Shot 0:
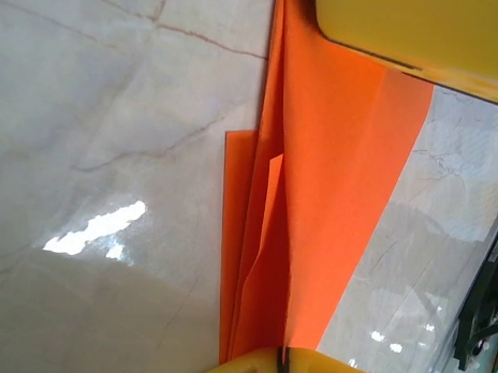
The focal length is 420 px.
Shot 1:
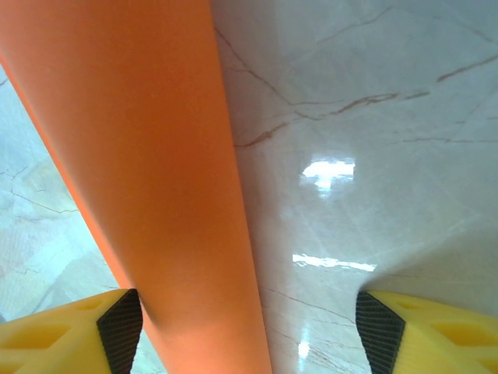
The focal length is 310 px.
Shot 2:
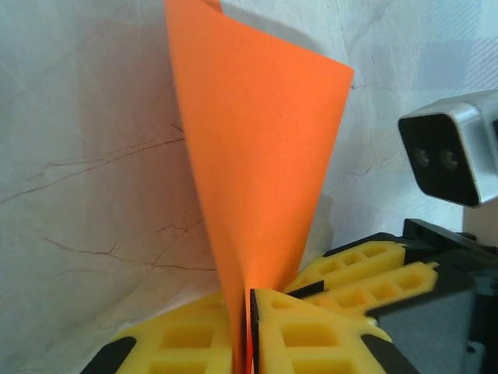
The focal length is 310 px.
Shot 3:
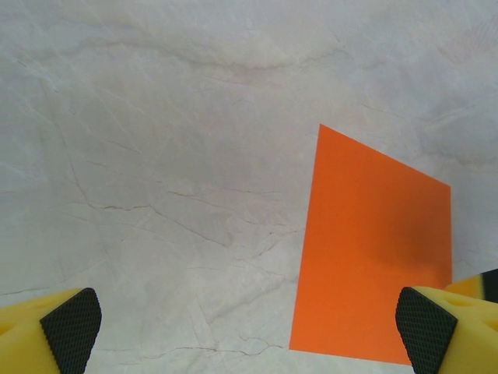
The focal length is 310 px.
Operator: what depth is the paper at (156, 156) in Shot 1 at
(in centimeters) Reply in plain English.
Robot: It's about 6.9 cm away.
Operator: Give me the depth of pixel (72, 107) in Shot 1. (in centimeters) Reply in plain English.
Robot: 6.4 cm, roughly.
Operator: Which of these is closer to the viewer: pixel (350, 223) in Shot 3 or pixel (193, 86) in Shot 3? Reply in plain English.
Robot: It's pixel (193, 86) in Shot 3.
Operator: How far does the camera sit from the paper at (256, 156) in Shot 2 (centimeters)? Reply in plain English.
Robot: 10.6 cm from the camera.
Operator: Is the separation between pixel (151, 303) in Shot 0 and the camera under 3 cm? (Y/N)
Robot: N.
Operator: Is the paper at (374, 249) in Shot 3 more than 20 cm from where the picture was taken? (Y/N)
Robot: Y.
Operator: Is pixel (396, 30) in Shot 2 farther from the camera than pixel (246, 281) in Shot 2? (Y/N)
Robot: Y.
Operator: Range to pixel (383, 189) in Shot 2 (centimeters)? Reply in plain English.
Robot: 20.5 cm from the camera.
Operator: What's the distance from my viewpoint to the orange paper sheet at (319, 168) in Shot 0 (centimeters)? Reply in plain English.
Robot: 9.4 cm, roughly.
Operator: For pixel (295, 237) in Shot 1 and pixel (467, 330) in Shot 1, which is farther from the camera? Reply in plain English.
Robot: Probably pixel (295, 237) in Shot 1.
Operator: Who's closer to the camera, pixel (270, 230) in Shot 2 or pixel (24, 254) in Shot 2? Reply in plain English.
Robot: Pixel (24, 254) in Shot 2 is in front.
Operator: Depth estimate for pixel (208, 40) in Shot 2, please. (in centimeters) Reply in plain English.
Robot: About 8.5 cm.
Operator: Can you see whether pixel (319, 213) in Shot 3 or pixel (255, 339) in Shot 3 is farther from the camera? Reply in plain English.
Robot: It's pixel (319, 213) in Shot 3.
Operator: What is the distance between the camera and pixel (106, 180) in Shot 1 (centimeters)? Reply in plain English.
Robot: 7.3 cm.
